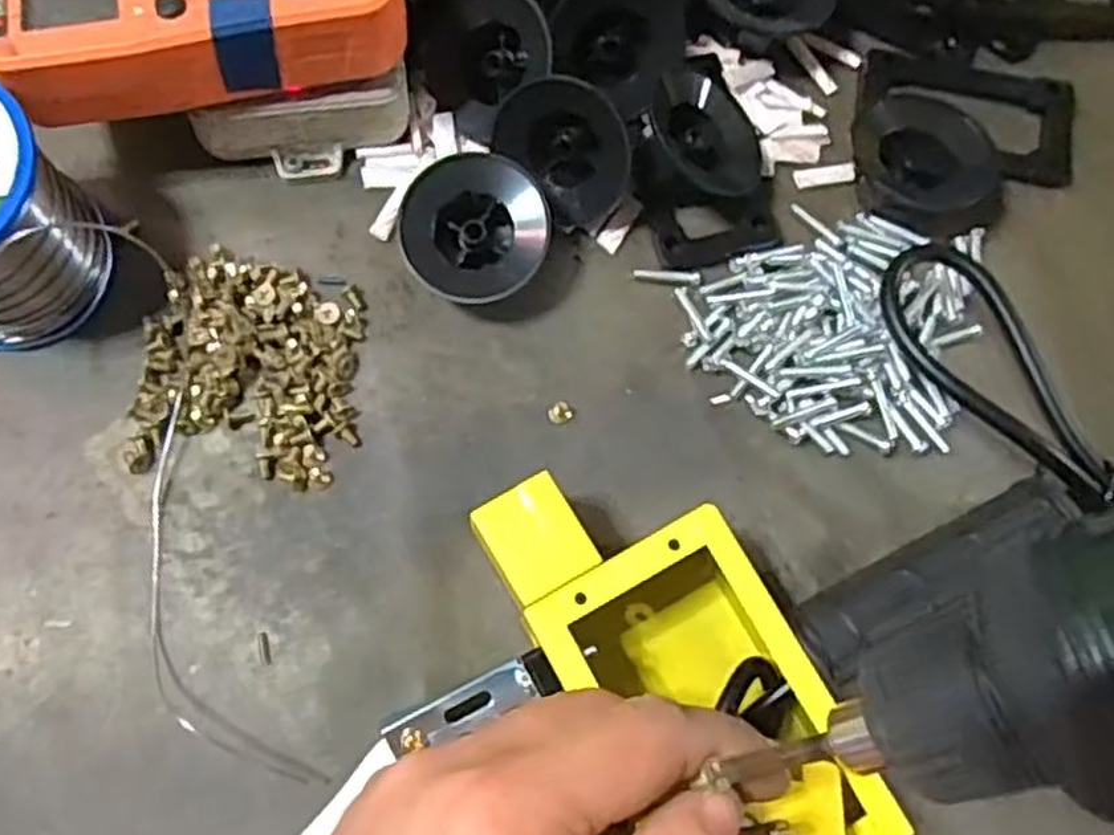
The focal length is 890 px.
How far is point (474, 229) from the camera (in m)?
0.292
